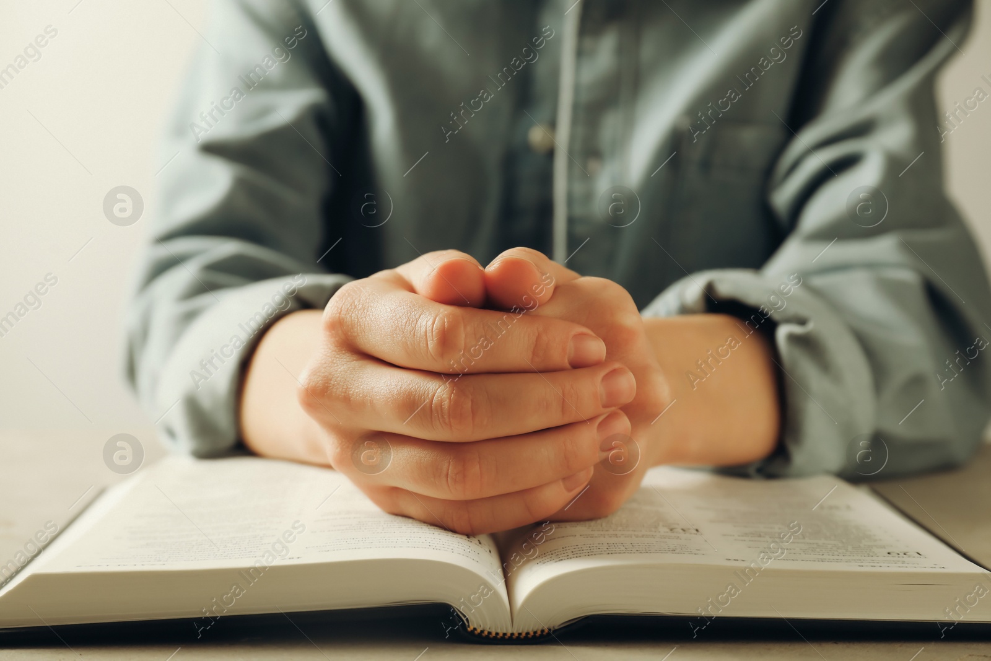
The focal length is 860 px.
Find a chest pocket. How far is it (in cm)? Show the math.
Pixel: (726, 195)
Endpoints: (708, 267), (741, 122)
Apparent size = sqrt((741 - 708)^2 + (267 - 122)^2) = 149 px
Physical size ≈ 7.5 cm
Depth = focal length * physical size / apparent size = 860 * 7.5 / 149 = 43.3 cm
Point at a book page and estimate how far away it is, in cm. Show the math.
Pixel: (733, 530)
Endpoints: (506, 542), (974, 566)
Apparent size = sqrt((974 - 506)^2 + (566 - 542)^2) = 469 px
Physical size ≈ 14.1 cm
Depth = focal length * physical size / apparent size = 860 * 14.1 / 469 = 25.9 cm
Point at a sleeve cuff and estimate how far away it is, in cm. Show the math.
Pixel: (801, 362)
Endpoints: (726, 271), (855, 451)
Apparent size = sqrt((855 - 726)^2 + (451 - 271)^2) = 221 px
Physical size ≈ 8.4 cm
Depth = focal length * physical size / apparent size = 860 * 8.4 / 221 = 32.7 cm
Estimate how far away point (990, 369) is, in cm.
38.0
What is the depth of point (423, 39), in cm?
41.9
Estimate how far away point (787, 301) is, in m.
0.32
